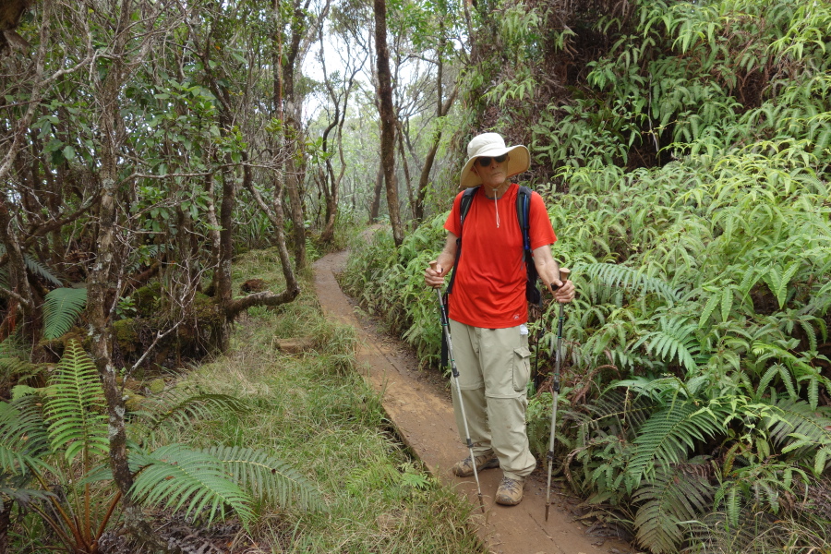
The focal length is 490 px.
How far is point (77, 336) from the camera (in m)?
5.445
